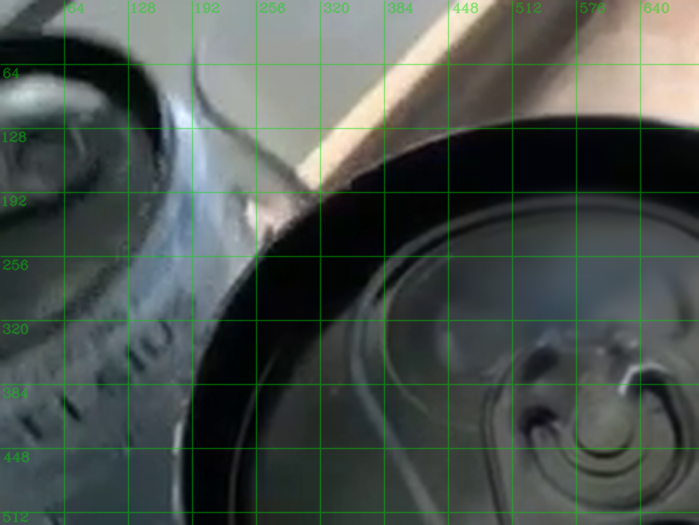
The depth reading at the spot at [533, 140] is 8.8 cm.
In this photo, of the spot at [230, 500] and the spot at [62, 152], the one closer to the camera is the spot at [230, 500].
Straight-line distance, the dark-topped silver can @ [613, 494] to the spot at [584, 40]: 28.8 cm.
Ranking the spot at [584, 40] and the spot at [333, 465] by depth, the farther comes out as the spot at [584, 40].
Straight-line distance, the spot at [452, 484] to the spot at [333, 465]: 0.9 cm.
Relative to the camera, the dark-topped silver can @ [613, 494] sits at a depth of 7.3 cm.
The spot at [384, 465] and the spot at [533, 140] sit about 3.0 cm from each other.
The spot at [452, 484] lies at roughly 7.6 cm from the camera.
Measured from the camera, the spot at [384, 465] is 7.8 cm away.
